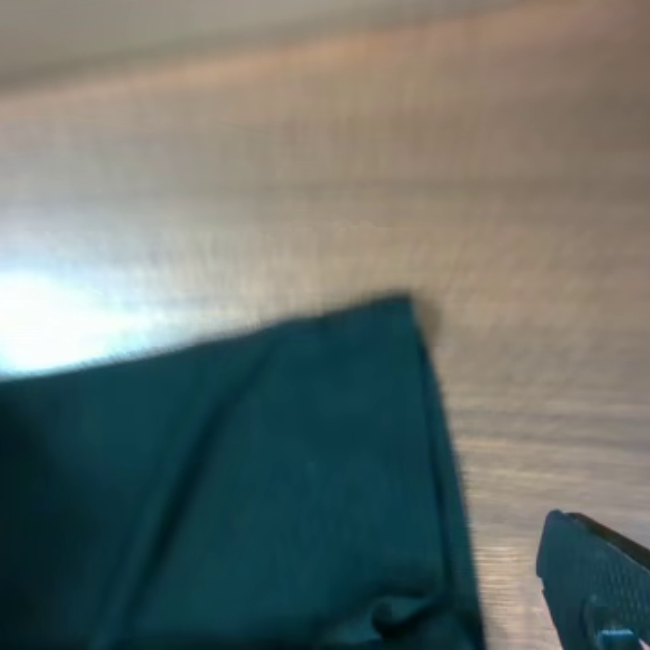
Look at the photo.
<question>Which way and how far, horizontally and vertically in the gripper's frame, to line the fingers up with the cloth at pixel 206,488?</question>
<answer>left: 3.7 cm and down: 14.5 cm</answer>
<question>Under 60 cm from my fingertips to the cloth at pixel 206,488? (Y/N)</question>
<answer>Y</answer>
